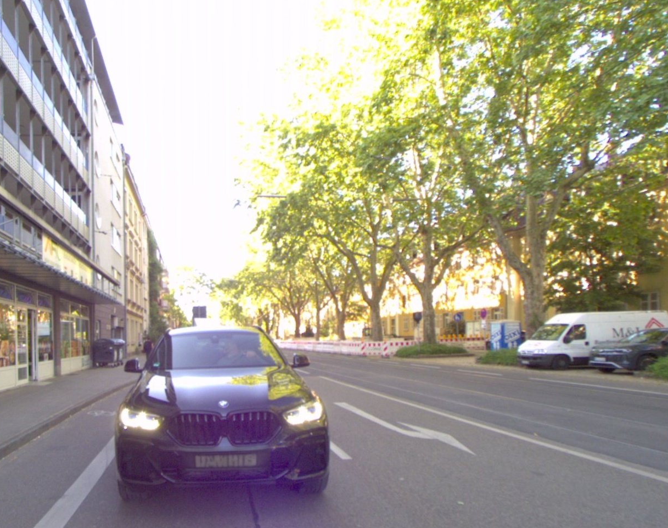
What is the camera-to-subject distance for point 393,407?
1136 cm

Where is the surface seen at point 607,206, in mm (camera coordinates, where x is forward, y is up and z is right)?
(34697, 2954, 15070)

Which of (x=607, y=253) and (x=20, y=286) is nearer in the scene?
(x=20, y=286)

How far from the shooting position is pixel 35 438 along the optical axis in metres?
6.94

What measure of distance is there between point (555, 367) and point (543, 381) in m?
5.14

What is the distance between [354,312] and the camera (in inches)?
3106

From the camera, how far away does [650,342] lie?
71.2 ft

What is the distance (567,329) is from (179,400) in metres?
21.5

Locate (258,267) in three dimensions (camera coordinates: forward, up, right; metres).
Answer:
(73.21, -0.52, -11.78)

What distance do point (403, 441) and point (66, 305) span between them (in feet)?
52.9

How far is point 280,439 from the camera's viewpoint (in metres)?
3.94

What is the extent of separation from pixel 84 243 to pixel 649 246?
3073cm

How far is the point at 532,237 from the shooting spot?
27.6 m

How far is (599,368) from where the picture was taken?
20.5 metres

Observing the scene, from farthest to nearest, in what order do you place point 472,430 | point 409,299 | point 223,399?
point 409,299, point 472,430, point 223,399

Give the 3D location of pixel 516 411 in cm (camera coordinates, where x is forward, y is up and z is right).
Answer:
(1080, -302, 346)

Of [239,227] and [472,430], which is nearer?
[472,430]

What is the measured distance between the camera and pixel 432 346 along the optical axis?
35790mm

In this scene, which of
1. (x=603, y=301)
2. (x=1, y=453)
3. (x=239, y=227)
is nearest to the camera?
(x=1, y=453)

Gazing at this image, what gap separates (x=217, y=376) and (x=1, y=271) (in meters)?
7.94

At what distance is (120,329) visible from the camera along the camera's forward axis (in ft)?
107

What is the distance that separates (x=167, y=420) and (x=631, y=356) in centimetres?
1954

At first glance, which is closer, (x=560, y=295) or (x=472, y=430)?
(x=472, y=430)
